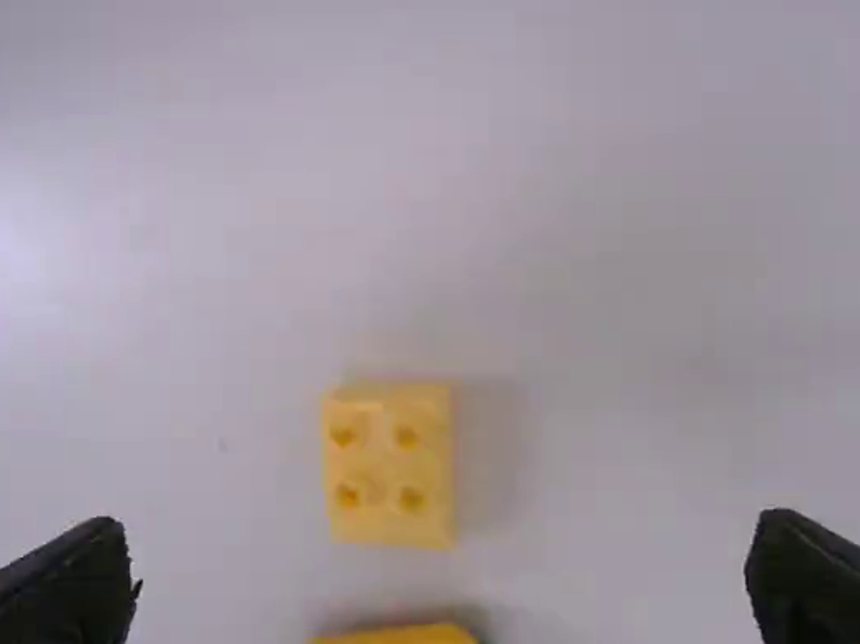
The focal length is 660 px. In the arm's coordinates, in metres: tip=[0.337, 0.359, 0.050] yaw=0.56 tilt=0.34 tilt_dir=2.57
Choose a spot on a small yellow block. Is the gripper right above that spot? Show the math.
Small yellow block: pixel (388, 468)
Spot straight below the gripper: (490, 395)
Error right in the picture ≈ -0.024 m
Error up in the picture ≈ -0.016 m
Picture right, in the arm's axes = (cos(yaw), sin(yaw)) = (cos(0.56), sin(0.56)) = (0.847, 0.531)
Picture up, in the arm's axes = (-sin(yaw), cos(yaw)) = (-0.531, 0.847)
Move = error right × picture right + error up × picture up = -0.024 × (0.847, 0.531) + (-0.016) × (-0.531, 0.847) = (-0.012, -0.026) m
Goal = tip + move = (0.337, 0.359) + (-0.012, -0.026) = (0.325, 0.333) m
Distance to move = √((-0.012)² + (-0.026)²) = 0.029 m
Lined up (within 0.02 m)? 0.029 ≥ 0.02, so no
